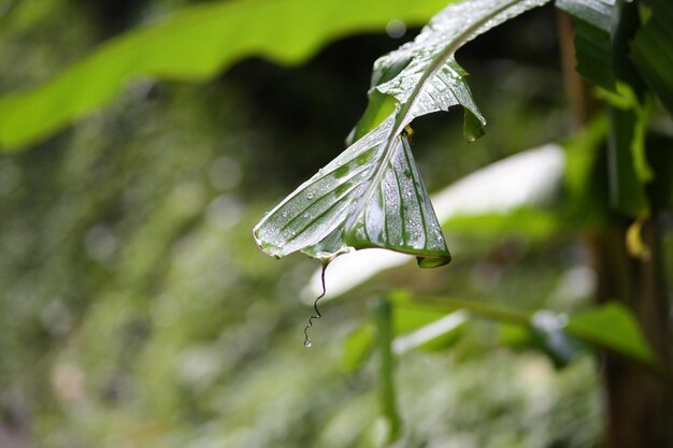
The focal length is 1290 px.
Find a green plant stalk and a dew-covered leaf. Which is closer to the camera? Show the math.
Green plant stalk: at (387, 366), depth ~ 177.8 cm
Dew-covered leaf: at (359, 206), depth ~ 107.4 cm
Depths: 107.4 < 177.8
Answer: dew-covered leaf
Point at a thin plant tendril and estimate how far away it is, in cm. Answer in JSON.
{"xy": [316, 309], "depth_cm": 113.5}
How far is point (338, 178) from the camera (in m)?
1.10
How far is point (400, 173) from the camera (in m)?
1.09
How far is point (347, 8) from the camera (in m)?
2.37
